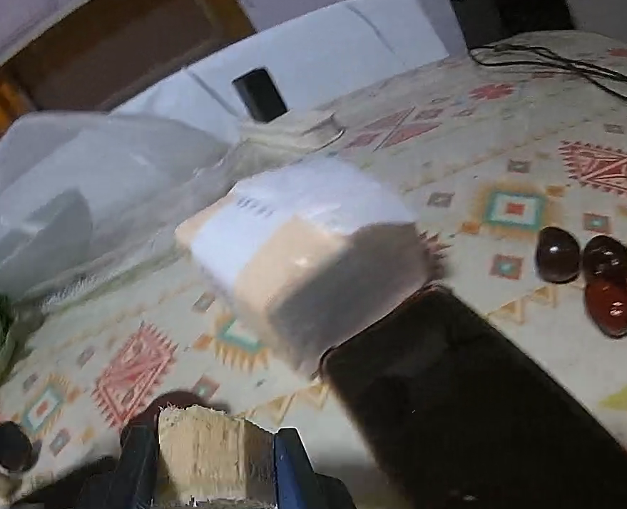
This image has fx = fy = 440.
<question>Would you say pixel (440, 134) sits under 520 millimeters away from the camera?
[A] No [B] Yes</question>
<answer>B</answer>
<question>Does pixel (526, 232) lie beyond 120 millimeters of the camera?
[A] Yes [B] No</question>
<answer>A</answer>
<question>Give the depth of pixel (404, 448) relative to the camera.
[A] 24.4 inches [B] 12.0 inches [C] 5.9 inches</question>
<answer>C</answer>
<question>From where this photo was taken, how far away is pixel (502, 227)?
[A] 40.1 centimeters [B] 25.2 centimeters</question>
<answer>B</answer>
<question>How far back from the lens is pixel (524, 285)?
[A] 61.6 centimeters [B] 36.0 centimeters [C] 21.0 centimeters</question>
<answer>C</answer>
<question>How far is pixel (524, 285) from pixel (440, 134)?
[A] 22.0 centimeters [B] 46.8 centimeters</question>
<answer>A</answer>
